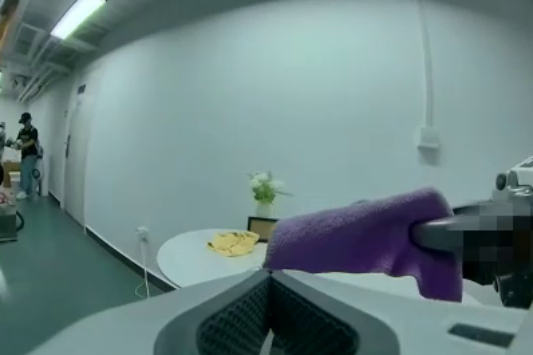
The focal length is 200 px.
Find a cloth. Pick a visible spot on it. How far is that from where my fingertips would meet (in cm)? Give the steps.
Where the fingertips would meet: pixel (278, 266), depth ≈ 11.0 cm
Cloth: pixel (233, 244), depth ≈ 79.5 cm
Forward = object depth - fingertip depth = 79.5 - 11.0 = 68.5 cm
Right of the fingertips ≈ -13.6 cm
Down from the fingertips ≈ 23.8 cm
Straight-line distance = √(forward² + right² + down²) = √(68.5² + (-13.6)² + 23.8²) = 73.8 cm
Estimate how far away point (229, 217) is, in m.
1.18
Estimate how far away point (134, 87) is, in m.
1.58
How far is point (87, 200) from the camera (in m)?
1.90
